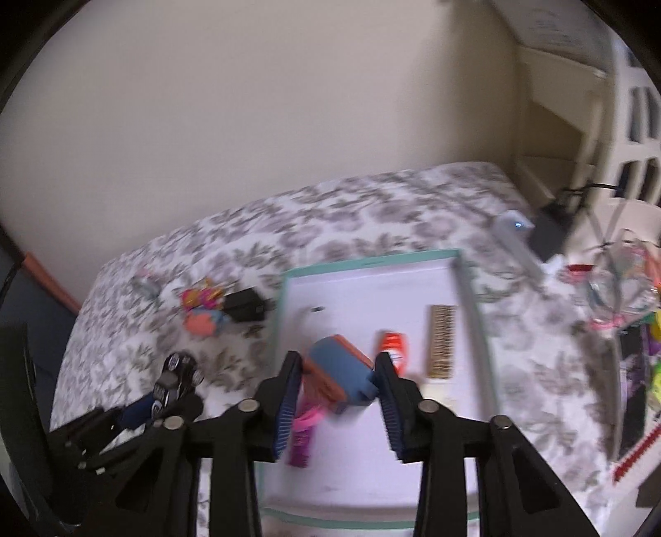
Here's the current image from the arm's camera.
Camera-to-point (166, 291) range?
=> Depth: 44 cm.
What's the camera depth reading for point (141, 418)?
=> It's roughly 13 cm from the lens.
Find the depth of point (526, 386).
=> The camera is 20 cm from point (526, 386).
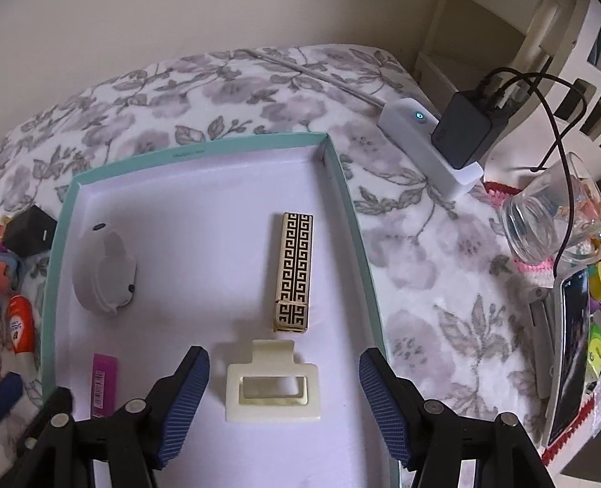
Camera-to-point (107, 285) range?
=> Depth: 15 cm.
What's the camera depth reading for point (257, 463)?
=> It's roughly 13 cm from the lens.
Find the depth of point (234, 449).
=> The camera is 14 cm from point (234, 449).
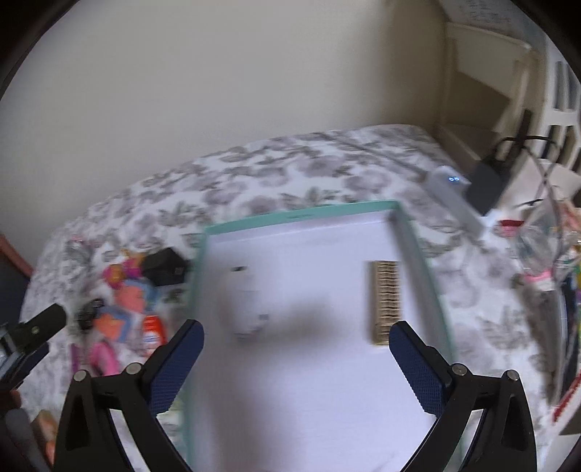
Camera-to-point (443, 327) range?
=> Depth: 16 cm.
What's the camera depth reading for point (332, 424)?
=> It's roughly 15 cm from the lens.
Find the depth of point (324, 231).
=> The camera is 25 cm from point (324, 231).
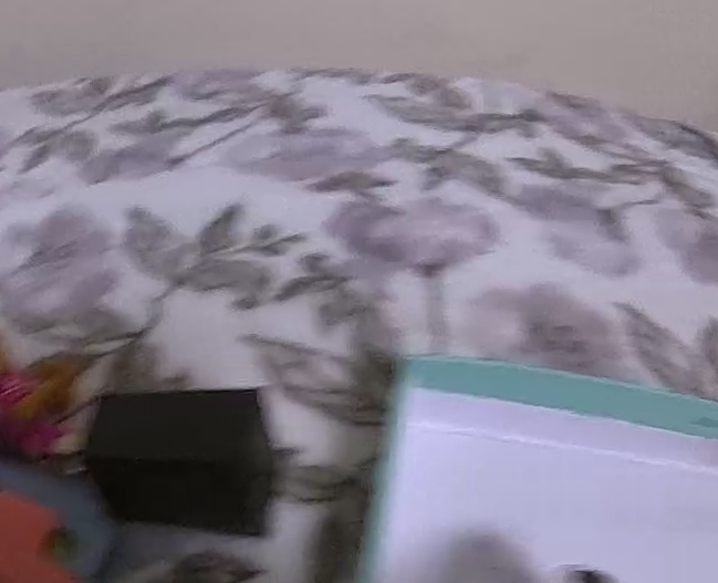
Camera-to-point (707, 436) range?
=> Depth: 21 cm.
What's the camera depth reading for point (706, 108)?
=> It's roughly 41 cm from the lens.
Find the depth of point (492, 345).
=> The camera is 25 cm from point (492, 345).
